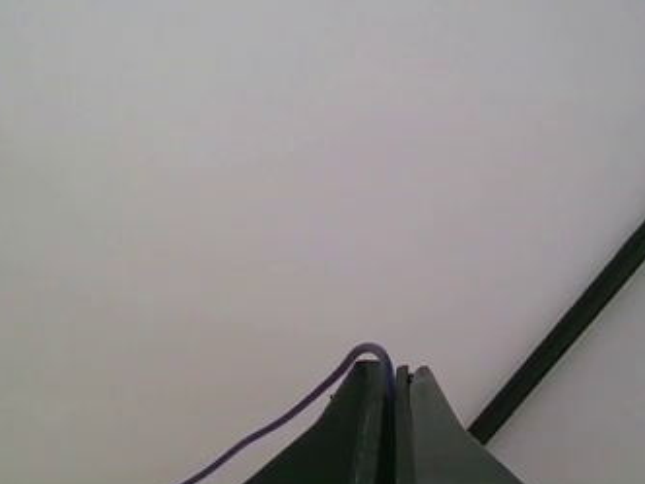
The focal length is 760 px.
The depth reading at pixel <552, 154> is 89 cm.
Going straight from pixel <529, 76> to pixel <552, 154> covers 12 cm.
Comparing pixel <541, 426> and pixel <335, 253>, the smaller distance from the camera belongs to pixel <335, 253>.
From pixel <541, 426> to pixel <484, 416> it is 9 cm.
